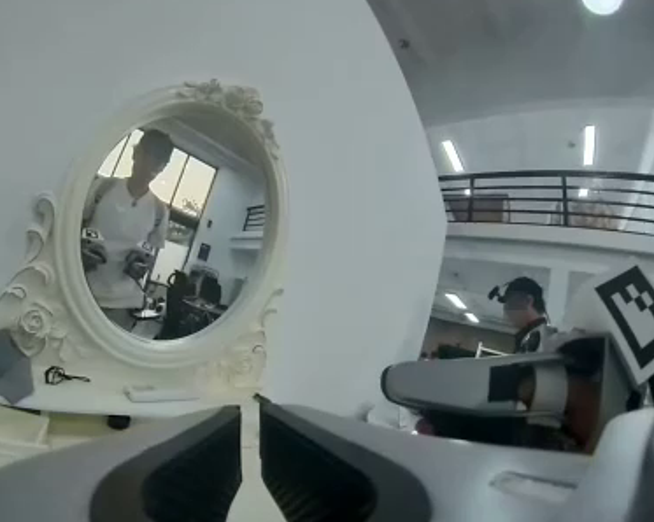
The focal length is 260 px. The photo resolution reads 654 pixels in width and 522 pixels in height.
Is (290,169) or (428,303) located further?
(428,303)

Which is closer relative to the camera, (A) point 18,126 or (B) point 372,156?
(A) point 18,126

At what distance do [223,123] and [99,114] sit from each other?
0.964 feet

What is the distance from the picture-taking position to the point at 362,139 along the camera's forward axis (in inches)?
40.30

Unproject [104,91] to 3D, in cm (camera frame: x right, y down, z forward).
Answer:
(-41.1, -35.9, 35.7)

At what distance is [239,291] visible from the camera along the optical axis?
689mm

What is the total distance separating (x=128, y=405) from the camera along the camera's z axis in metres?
0.355

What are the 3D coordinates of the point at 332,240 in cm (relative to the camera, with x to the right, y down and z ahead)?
(1.9, -6.7, 90.8)

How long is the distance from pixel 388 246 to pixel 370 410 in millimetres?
827

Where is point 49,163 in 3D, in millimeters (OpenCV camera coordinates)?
(-480, -196, 296)

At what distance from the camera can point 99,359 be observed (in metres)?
0.378

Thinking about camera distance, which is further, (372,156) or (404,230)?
(404,230)

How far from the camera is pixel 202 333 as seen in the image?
59.4cm

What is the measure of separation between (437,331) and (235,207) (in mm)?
5813

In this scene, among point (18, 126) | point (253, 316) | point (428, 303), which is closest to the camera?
point (18, 126)

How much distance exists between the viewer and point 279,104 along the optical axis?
69.4cm

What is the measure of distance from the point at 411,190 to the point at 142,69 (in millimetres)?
1285

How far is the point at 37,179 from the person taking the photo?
0.281 meters

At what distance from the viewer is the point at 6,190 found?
0.237m

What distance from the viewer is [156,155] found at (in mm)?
487

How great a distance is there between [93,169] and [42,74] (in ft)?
0.759

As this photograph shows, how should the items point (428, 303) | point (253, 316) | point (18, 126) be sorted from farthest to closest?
1. point (428, 303)
2. point (253, 316)
3. point (18, 126)

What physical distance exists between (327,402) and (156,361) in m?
0.737
